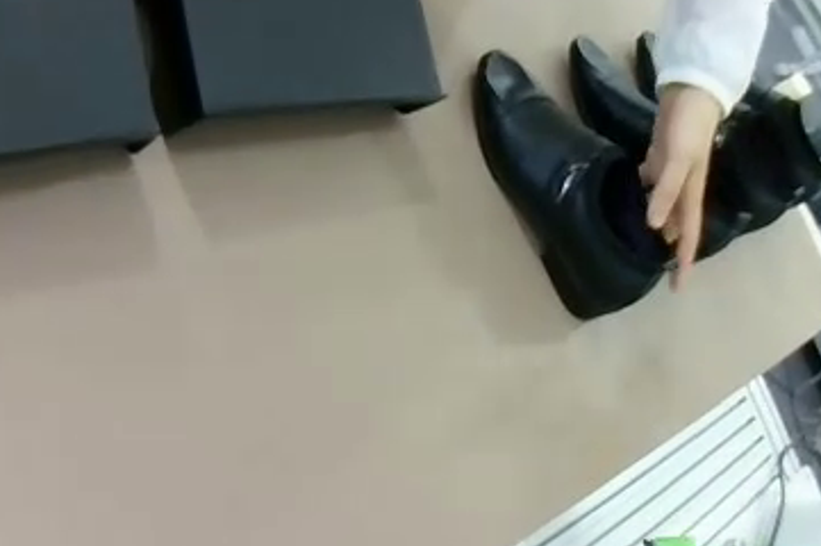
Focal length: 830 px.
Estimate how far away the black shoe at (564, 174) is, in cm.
74.4
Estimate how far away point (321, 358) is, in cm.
57.7
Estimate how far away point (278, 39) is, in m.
0.546
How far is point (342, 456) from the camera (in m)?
0.561
